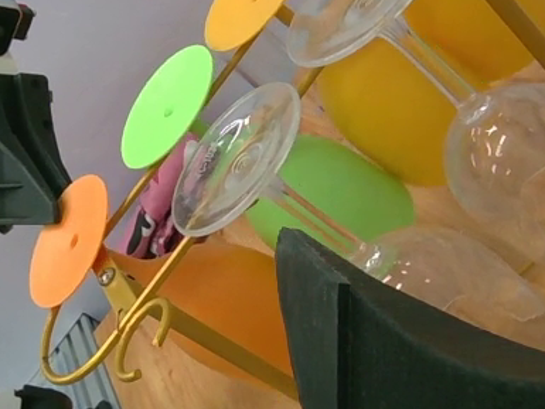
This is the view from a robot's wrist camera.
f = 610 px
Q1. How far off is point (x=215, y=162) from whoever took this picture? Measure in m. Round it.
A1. 0.24 meters.

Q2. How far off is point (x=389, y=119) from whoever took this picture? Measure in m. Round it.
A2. 0.34 meters.

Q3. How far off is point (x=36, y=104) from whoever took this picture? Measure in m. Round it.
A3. 0.38 meters.

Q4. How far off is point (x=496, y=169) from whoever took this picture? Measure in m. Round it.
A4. 0.28 meters.

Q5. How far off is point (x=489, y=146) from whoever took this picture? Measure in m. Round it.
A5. 0.28 meters.

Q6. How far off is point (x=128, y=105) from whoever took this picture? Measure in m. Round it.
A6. 0.89 meters.

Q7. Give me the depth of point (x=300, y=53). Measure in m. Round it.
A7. 0.24 meters.

